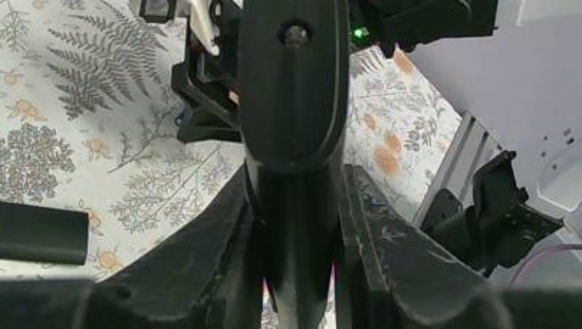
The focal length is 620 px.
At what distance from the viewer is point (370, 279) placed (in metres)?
0.080

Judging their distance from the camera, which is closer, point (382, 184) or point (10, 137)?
point (10, 137)

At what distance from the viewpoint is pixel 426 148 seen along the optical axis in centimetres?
79.4

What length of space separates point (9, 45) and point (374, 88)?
0.452 m

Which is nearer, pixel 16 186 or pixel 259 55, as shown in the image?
pixel 259 55

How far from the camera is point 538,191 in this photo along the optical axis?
0.551 metres

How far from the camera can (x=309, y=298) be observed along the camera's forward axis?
11.7 centimetres

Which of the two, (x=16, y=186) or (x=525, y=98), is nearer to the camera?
(x=16, y=186)

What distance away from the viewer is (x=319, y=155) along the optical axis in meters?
0.081

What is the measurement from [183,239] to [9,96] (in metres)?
0.417

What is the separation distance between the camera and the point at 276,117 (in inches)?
3.21

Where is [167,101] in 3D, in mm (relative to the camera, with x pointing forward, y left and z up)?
(558, 111, 58)

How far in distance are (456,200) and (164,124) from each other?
1.275 feet

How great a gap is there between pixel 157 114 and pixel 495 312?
52.9 centimetres

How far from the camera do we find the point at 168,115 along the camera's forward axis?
551mm

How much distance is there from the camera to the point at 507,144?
0.925 meters

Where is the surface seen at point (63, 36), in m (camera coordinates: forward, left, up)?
(0.521, 0.192, 0.109)

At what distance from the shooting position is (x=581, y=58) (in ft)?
2.682

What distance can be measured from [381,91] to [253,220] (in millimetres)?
711

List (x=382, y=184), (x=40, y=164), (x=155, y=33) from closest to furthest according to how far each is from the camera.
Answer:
(x=40, y=164), (x=155, y=33), (x=382, y=184)

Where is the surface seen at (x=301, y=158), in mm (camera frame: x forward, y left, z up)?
(81, -1, 1)

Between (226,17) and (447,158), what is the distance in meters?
0.456

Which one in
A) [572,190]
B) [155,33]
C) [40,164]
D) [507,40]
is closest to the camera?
[40,164]
